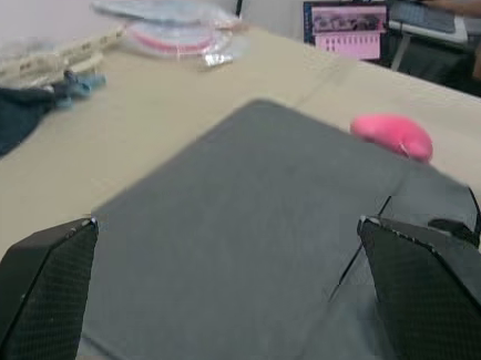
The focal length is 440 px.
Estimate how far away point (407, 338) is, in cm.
8.2
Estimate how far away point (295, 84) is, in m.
0.699
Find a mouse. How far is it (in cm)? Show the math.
Position in the image: (395, 132)
Edges: (358, 117), (433, 148)
Span in the image = sqrt((433 - 358)**2 + (148 - 117)**2) = 81 px
True span ~ 10.1 cm
Depth = focal length * true span / span in the image = 440 * 10.1 / 81 = 54.9 cm
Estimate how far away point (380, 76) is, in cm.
76.2
